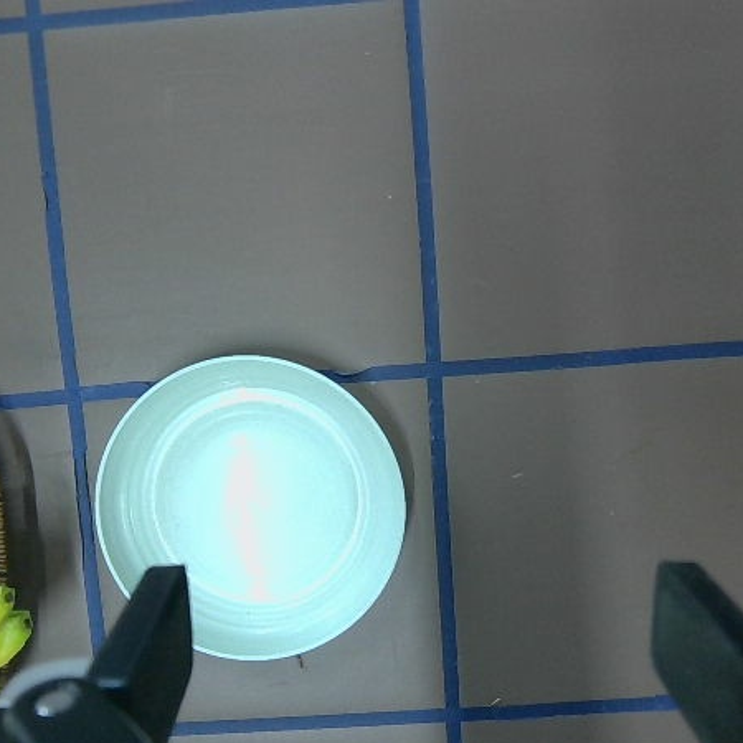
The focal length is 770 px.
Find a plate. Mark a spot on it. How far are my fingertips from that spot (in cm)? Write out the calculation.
Where the fingertips would meet: pixel (420, 581), depth ≈ 15.9 cm
Plate: pixel (250, 474), depth ≈ 50.7 cm
Ahead = object depth - fingertip depth = 50.7 - 15.9 = 34.8 cm
Right of the fingertips ≈ -8.7 cm
Down from the fingertips ≈ 1.4 cm
Distance = √(ahead² + right² + down²) = √(34.8² + (-8.7)² + 1.4²) = 35.9 cm
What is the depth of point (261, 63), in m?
0.487
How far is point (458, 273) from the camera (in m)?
0.496
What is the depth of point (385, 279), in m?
0.498
